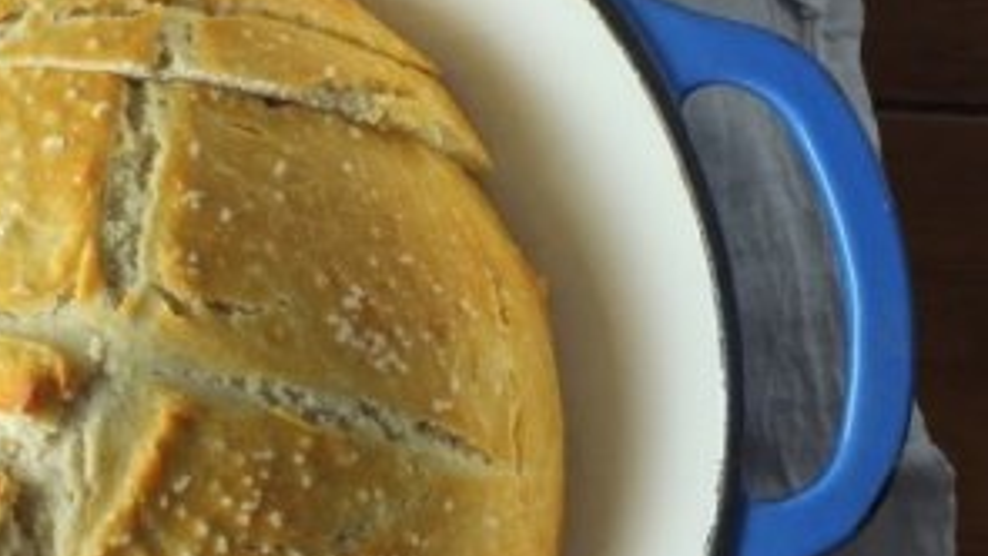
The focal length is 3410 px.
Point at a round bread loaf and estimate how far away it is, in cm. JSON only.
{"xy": [65, 417], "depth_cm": 63.1}
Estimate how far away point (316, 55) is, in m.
0.67
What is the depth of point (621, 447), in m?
0.71
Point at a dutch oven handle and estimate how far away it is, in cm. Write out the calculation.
Position in the image: (859, 276)
Edge pixels: (771, 35), (845, 537)
Span in the image = sqrt((845 - 771)^2 + (537 - 35)^2) = 507 px
True span ≈ 9.9 cm
Distance from the camera = focal length * true span / span in the image = 3410 * 9.9 / 507 = 66.6 cm
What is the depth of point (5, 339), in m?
0.63
